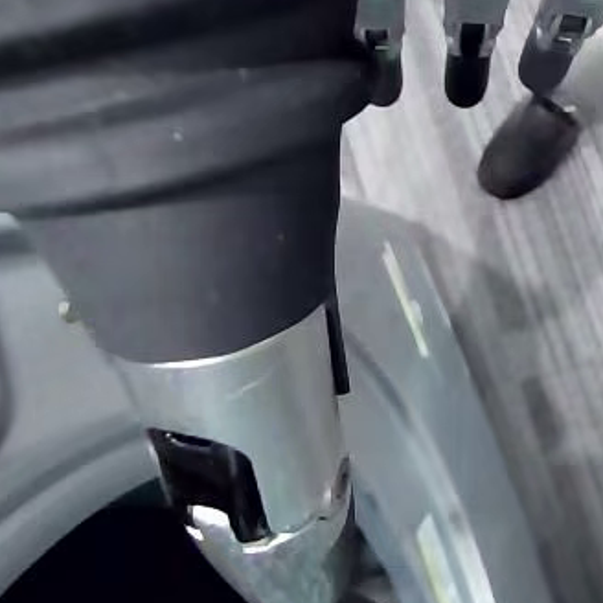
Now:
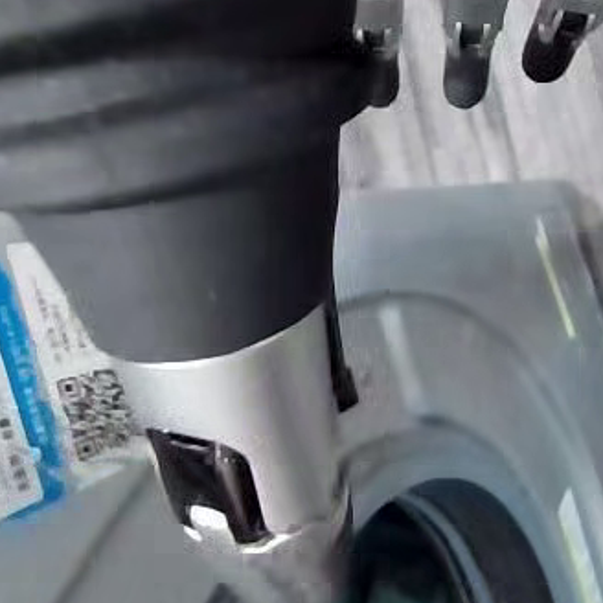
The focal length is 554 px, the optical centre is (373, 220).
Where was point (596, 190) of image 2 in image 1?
[448, 229]
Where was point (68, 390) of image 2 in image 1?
out of view
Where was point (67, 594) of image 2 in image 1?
out of view
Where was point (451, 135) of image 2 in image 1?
hidden
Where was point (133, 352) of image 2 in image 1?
on the gripper
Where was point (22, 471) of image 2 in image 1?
out of view
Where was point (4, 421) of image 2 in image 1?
out of view
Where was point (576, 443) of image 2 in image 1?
[431, 462]
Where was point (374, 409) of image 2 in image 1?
hidden
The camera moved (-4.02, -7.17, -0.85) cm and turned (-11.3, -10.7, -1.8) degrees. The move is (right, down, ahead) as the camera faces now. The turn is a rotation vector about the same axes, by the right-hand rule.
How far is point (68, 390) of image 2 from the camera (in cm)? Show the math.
Same point in image 1: out of view, so can't triangulate
Estimated depth ≈ 13.9 cm
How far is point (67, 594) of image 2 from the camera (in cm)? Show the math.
Same point in image 1: out of view, so can't triangulate
Estimated depth ≈ 12.7 cm
